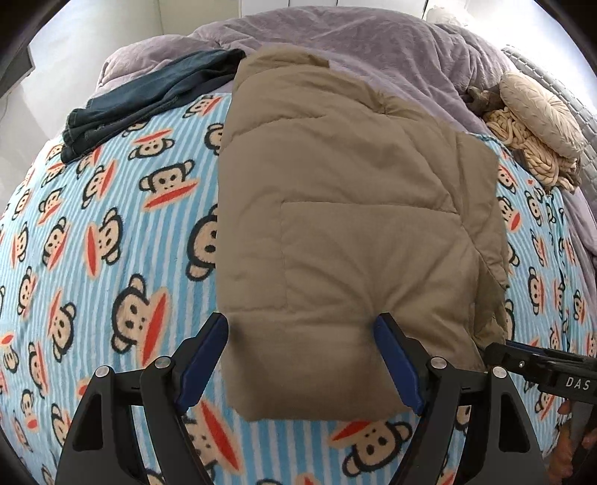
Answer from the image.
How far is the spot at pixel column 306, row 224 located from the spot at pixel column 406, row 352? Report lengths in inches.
The distance is about 3.3 in.
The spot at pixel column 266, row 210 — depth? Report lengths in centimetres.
Looks like 13.3 cm.
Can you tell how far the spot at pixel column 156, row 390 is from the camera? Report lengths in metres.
I'd estimate 0.056 m.
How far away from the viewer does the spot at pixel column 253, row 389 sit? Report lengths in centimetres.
Looks like 11.2 cm.
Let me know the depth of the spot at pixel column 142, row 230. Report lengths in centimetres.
It's roughly 21.2 cm from the lens.
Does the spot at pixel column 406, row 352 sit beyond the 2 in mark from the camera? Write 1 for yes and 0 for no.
1
